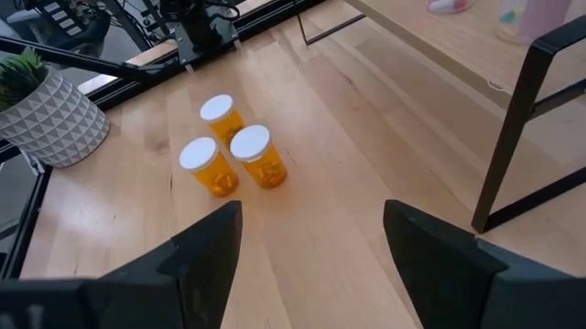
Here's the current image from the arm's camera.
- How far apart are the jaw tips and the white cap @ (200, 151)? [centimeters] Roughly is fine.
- 26 cm
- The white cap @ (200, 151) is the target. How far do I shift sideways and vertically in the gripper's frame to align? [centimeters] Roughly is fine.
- 12 cm left; 5 cm down
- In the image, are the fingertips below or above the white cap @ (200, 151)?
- below
